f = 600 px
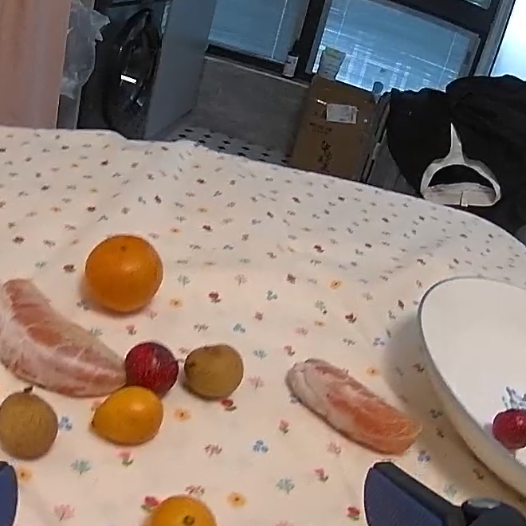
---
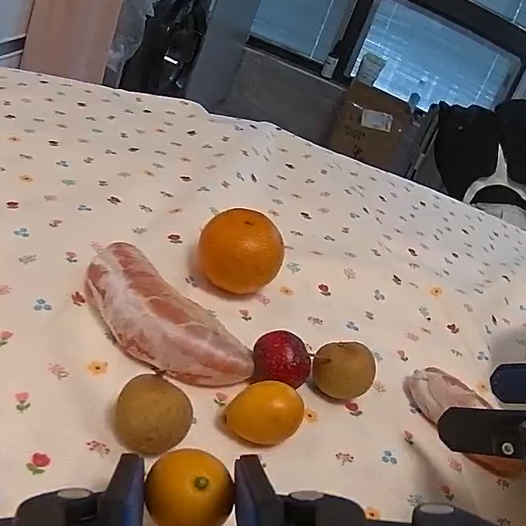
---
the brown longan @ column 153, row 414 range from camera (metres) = 0.193
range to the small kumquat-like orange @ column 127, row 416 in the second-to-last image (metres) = 0.246
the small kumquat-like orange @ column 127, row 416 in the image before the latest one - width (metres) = 0.027
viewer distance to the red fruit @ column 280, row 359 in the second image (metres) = 0.237
